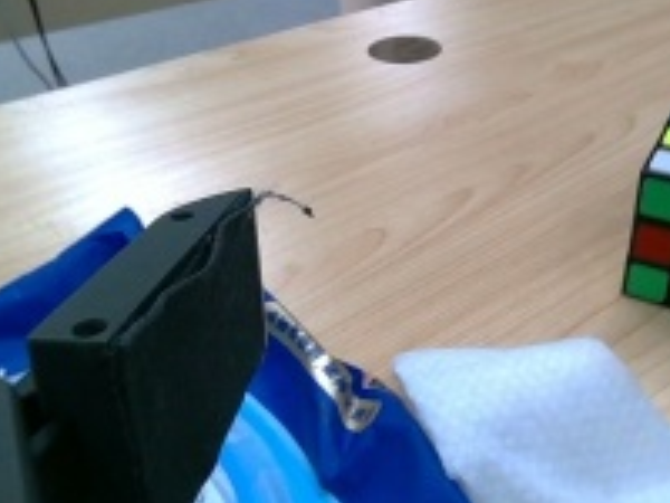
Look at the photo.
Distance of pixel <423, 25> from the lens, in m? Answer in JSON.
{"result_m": 0.512}
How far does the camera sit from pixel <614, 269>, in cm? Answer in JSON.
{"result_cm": 27.7}
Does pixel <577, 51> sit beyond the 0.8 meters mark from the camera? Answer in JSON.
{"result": false}
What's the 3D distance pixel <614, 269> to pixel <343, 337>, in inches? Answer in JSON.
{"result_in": 4.3}
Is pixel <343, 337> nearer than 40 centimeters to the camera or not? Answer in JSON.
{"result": true}
